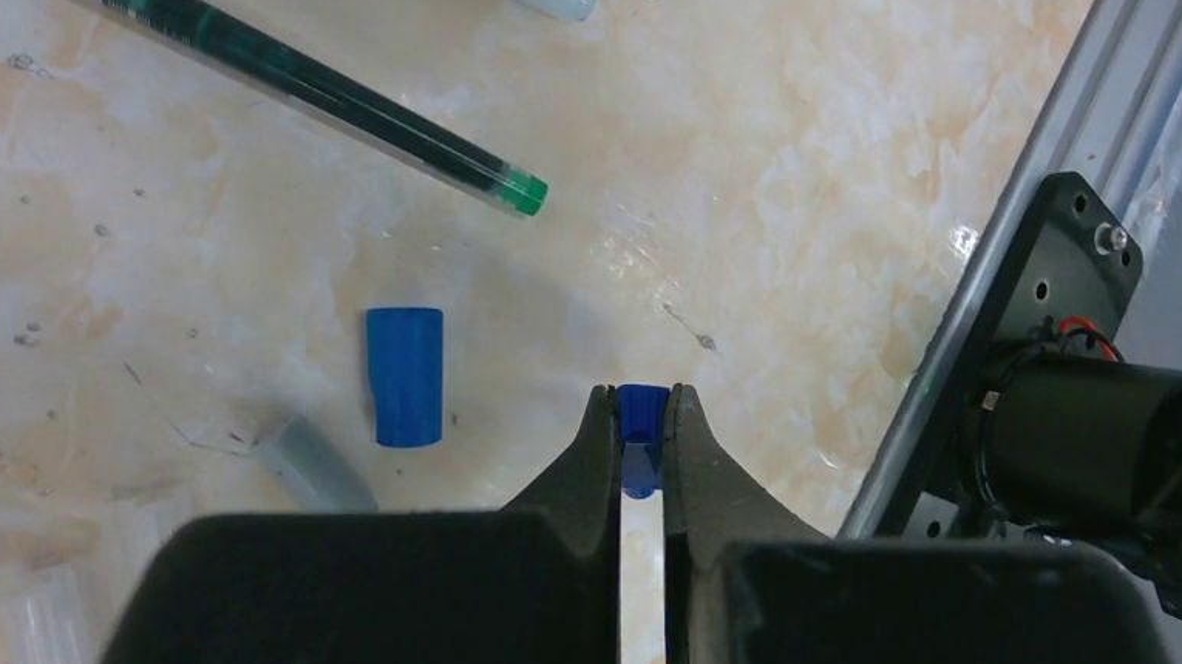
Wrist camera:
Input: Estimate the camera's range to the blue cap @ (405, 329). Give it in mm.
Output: 150 mm
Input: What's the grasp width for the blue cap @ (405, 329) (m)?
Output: 0.017 m
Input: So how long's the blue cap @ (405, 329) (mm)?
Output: 32 mm
